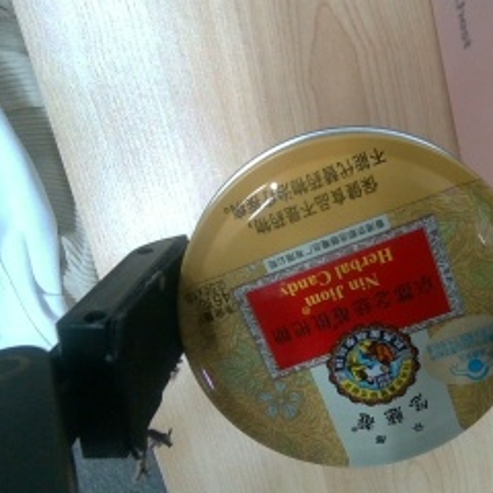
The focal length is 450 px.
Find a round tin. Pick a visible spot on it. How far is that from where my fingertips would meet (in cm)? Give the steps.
Where the fingertips would meet: at (338, 272), depth ≈ 11.2 cm
Round tin: at (356, 284), depth ≈ 7.9 cm
Forward = object depth - fingertip depth = 7.9 - 11.2 = -3.3 cm
Right of the fingertips ≈ 0.1 cm
Down from the fingertips ≈ 0.0 cm
Distance = √(forward² + right² + down²) = √((-3.3)² + 0.1² + 0.0²) = 3.3 cm
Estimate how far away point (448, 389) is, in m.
0.083
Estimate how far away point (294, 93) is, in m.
0.196
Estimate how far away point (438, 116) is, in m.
0.201
